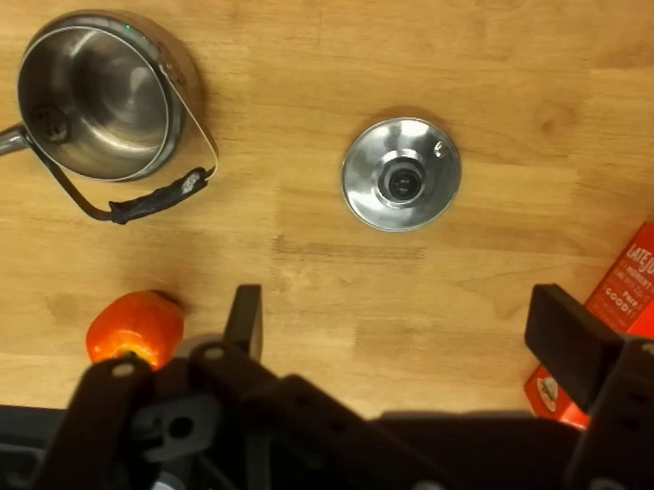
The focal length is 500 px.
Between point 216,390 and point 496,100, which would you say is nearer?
point 216,390

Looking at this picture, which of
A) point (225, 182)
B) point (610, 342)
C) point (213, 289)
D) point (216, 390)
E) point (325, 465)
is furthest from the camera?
point (213, 289)

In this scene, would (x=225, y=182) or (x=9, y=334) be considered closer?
(x=225, y=182)

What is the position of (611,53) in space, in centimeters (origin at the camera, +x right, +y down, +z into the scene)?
(20.6, -13.9, 37.1)

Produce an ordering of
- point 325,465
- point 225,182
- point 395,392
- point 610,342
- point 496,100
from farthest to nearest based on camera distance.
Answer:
1. point 395,392
2. point 225,182
3. point 496,100
4. point 610,342
5. point 325,465

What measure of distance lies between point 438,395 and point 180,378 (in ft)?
1.493

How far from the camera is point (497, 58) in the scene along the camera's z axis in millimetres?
374

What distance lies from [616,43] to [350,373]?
363 millimetres

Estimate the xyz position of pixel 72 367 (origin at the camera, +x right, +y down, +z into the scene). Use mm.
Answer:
(-265, 128, 512)

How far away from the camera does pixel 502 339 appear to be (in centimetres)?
48.8

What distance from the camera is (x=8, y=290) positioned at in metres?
0.470

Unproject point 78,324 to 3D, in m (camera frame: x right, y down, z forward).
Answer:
(-0.247, 0.079, 0.487)

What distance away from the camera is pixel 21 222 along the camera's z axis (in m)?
0.438

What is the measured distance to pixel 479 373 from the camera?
508 millimetres

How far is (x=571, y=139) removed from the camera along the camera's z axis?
1.312 feet

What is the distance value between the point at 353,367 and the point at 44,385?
1.079 ft

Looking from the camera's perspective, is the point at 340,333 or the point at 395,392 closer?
the point at 340,333

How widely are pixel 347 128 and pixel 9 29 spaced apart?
26.5 centimetres

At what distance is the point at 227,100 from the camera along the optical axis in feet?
1.277

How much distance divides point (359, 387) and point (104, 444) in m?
0.457

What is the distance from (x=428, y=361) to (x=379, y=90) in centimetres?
27.0

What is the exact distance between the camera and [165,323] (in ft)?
1.368

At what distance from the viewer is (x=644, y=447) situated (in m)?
0.079
